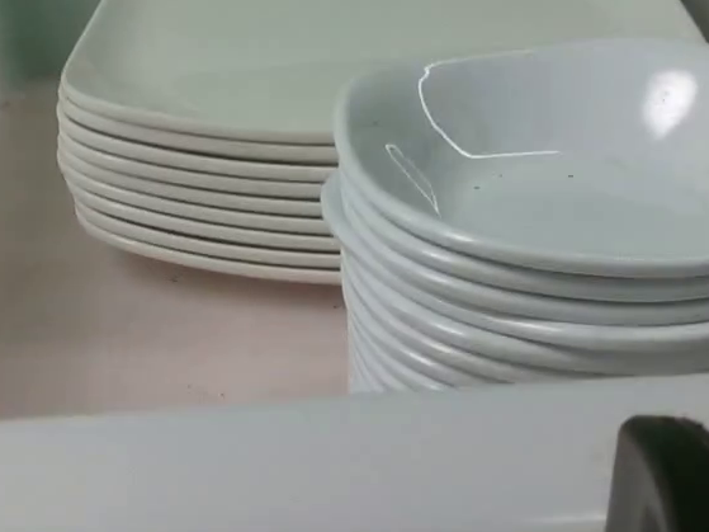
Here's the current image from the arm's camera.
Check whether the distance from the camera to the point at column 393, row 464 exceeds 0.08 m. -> yes
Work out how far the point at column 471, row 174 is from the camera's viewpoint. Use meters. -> Roughly 0.342 m from the viewpoint.
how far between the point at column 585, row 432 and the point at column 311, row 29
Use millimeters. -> Best guess: 354 mm.
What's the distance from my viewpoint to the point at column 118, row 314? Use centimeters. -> Approximately 42.9 cm.
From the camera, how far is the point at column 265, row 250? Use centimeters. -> Roughly 40.8 cm from the viewpoint.
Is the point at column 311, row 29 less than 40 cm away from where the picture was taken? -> no
